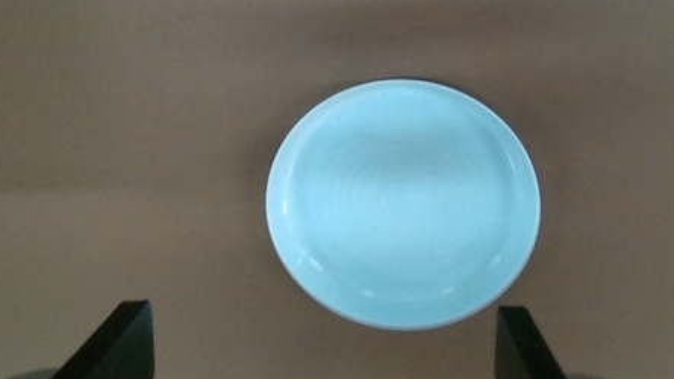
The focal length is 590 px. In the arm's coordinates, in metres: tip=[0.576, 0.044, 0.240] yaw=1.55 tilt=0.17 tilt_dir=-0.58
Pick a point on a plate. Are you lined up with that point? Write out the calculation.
Plate: pixel (403, 191)
Going straight down, the gripper lands at: (380, 105)
Gap right in the picture ≈ 0.015 m
Gap up in the picture ≈ -0.063 m
Picture right, in the arm's axes = (cos(yaw), sin(yaw)) = (cos(1.55), sin(1.55)) = (0.021, 1.000)
Picture up, in the arm's axes = (-sin(yaw), cos(yaw)) = (-1.000, 0.021)
Move = gap right · picture right + gap up · picture up = 0.015 · (0.021, 1.000) + (-0.063) · (-1.000, 0.021) = (0.063, 0.014) m
New position = tip + move = (0.576, 0.044) + (0.063, 0.014) = (0.639, 0.058) m
Distance to move = √(0.063² + 0.014²) = 0.065 m
Lined up (within 0.02 m)? 0.065 ≥ 0.02, so no
